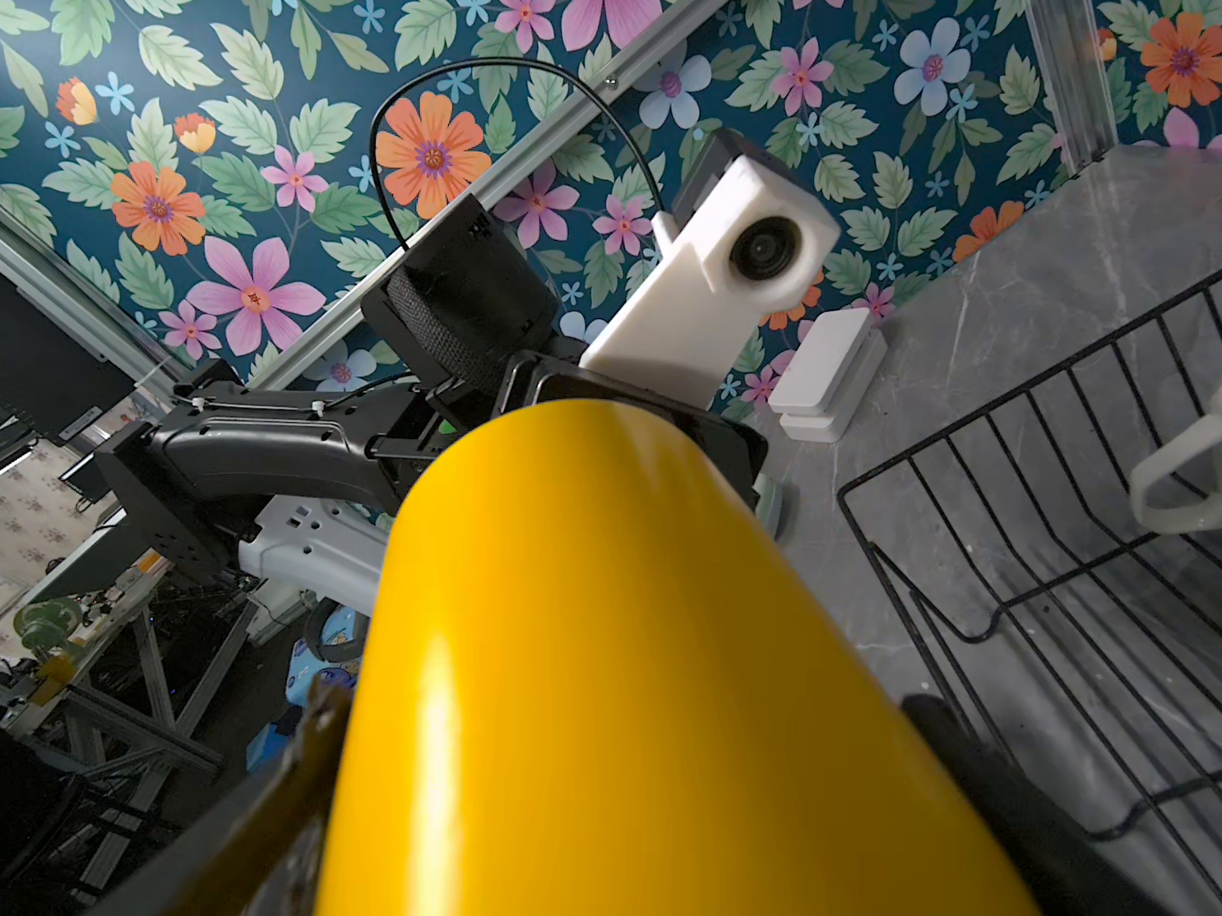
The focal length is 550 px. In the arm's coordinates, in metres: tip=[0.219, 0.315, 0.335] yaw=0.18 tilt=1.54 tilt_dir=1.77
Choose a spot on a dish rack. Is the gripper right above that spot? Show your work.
Dish rack: at (1160, 677)
Spot straight below the gripper: below the picture
Offset right in the picture ~ 0.148 m
Offset up in the picture ~ 0.137 m
Picture right, in the arm's axes = (cos(yaw), sin(yaw)) = (cos(0.18), sin(0.18)) = (0.984, 0.179)
Picture up, in the arm's axes = (-sin(yaw), cos(yaw)) = (-0.179, 0.984)
Move = offset right * picture right + offset up * picture up = 0.148 * (0.984, 0.179) + 0.137 * (-0.179, 0.984) = (0.121, 0.161) m
Target = tip + move = (0.219, 0.315) + (0.121, 0.161) = (0.340, 0.476) m
Distance to move = sqrt(0.121**2 + 0.161**2) = 0.201 m
Lined up (within 0.02 m)? 0.201 >= 0.02, so no
